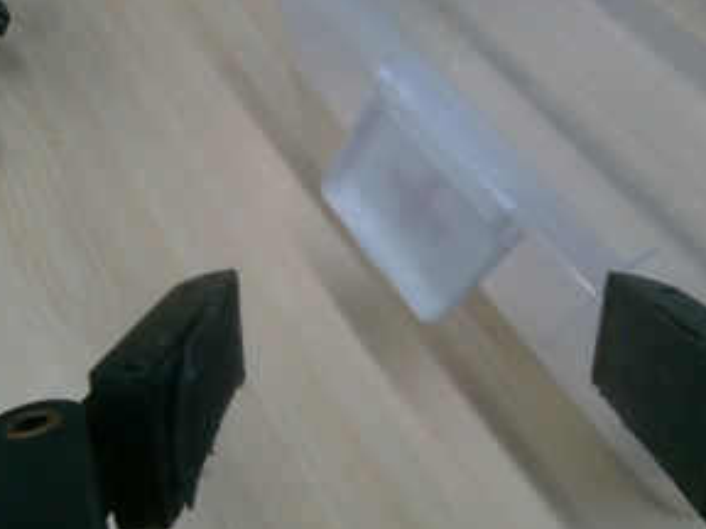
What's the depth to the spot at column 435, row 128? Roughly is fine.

6 in

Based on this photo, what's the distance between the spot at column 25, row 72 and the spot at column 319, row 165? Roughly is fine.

7 in

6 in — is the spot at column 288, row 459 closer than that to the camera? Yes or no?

No

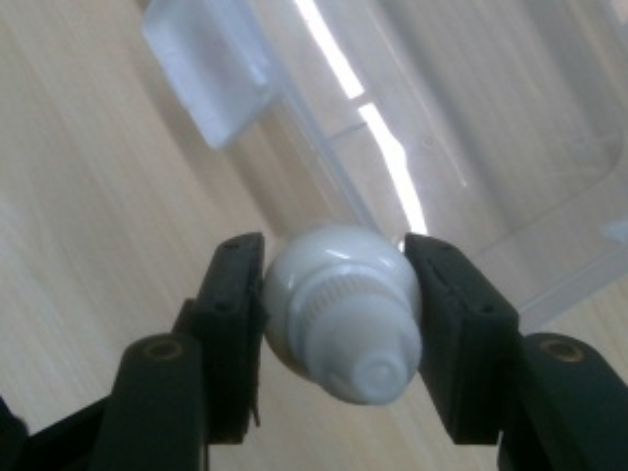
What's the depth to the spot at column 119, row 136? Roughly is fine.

10 in

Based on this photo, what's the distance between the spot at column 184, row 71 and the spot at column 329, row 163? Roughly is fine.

3 in

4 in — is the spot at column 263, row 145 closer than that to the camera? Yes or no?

No

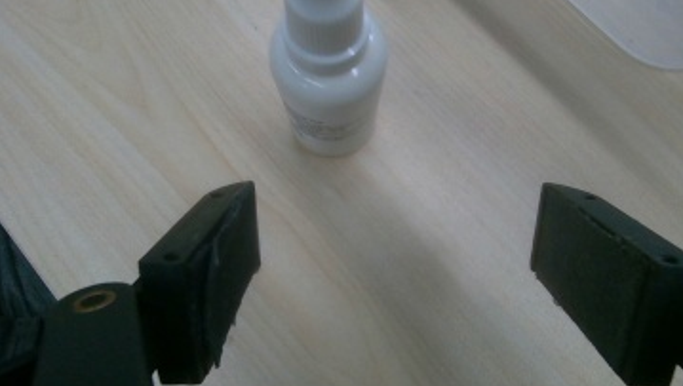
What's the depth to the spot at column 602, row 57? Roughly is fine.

6 in

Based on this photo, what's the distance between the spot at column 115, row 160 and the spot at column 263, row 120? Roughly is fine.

2 in

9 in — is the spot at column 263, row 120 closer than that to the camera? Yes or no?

Yes

